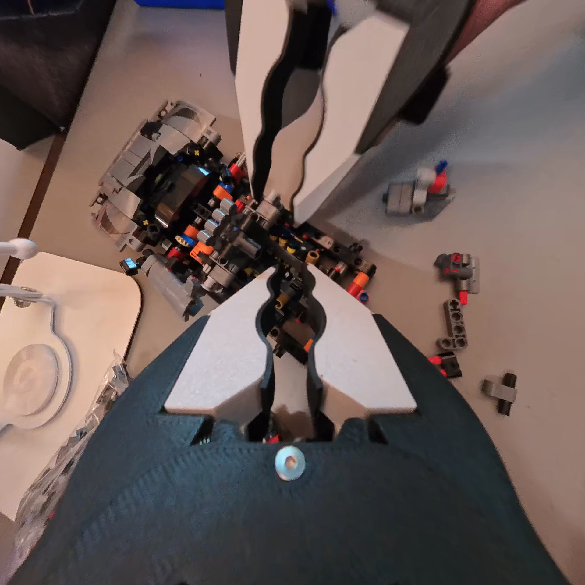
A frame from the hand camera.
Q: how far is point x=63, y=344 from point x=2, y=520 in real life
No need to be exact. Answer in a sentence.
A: Measured in 3D, the distance from point x=2, y=520 to point x=63, y=344 is 16 cm.
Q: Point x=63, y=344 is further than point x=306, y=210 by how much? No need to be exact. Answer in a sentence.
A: The difference in camera distance, point x=63, y=344 minus point x=306, y=210, is 8 cm.
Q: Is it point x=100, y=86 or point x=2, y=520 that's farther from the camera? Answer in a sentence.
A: Measured from the camera, the farther of point x=100, y=86 and point x=2, y=520 is point x=100, y=86.
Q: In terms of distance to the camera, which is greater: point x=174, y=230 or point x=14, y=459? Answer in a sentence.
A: Of point x=174, y=230 and point x=14, y=459, the more distant from the viewpoint is point x=14, y=459.
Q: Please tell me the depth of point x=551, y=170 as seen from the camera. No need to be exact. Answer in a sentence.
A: The picture puts point x=551, y=170 at a depth of 16 cm.
